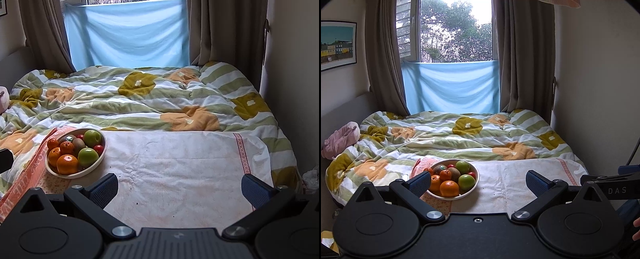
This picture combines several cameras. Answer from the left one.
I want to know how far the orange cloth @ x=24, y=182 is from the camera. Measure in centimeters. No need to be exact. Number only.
43
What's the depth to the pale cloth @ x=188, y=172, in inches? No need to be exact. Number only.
18
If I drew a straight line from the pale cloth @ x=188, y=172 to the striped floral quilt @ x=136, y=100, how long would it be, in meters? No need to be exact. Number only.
0.72
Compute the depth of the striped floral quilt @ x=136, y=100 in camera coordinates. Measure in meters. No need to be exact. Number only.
1.10
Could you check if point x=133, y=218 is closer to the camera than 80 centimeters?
Yes
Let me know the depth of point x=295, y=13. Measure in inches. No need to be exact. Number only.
30
